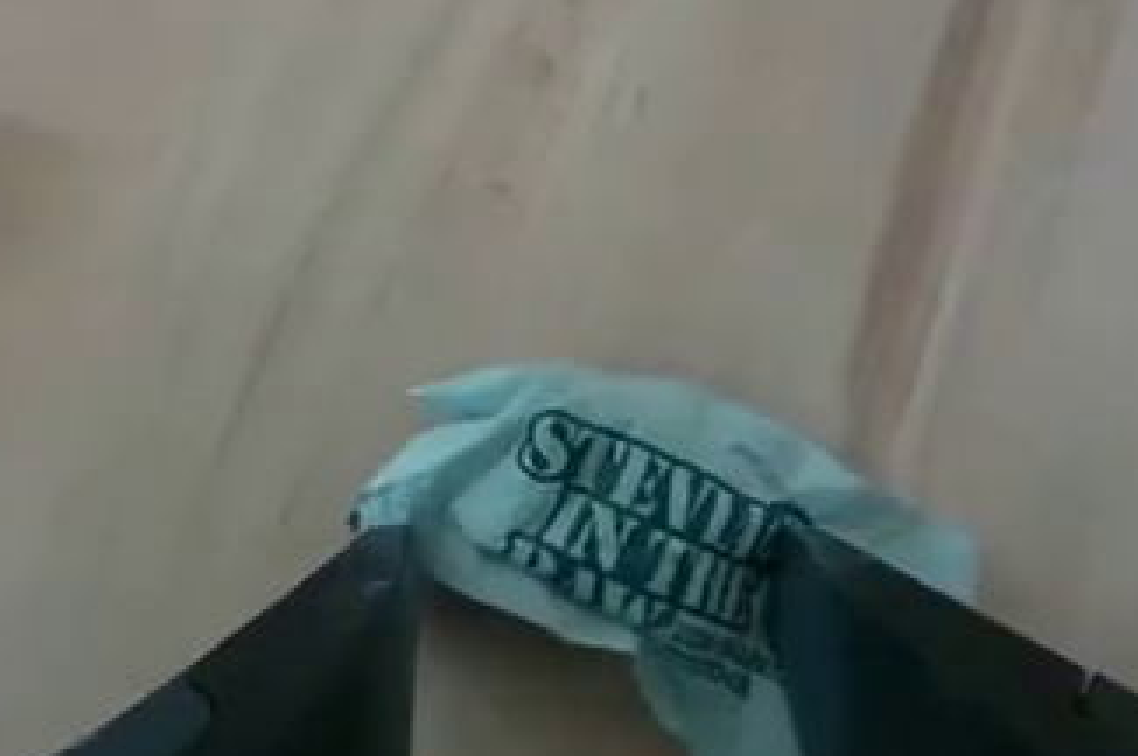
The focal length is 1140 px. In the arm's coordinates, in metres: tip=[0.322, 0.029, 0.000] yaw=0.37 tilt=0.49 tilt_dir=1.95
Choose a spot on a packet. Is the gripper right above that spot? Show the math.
Packet: pixel (649, 530)
Spot straight below the gripper: (604, 581)
Error right in the picture ≈ 0.003 m
Error up in the picture ≈ 0.005 m
Picture right, in the arm's axes = (cos(yaw), sin(yaw)) = (cos(0.37), sin(0.37)) = (0.932, 0.362)
Picture up, in the arm's axes = (-sin(yaw), cos(yaw)) = (-0.362, 0.932)
Move = error right × picture right + error up × picture up = 0.003 × (0.932, 0.362) + 0.005 × (-0.362, 0.932) = (0.001, 0.006) m
Target = tip + move = (0.322, 0.029) + (0.001, 0.006) = (0.323, 0.035) m
Length of the move = √(0.001² + 0.006²) = 0.006 m
Lined up (within 0.02 m)? 0.006 < 0.02, so yes
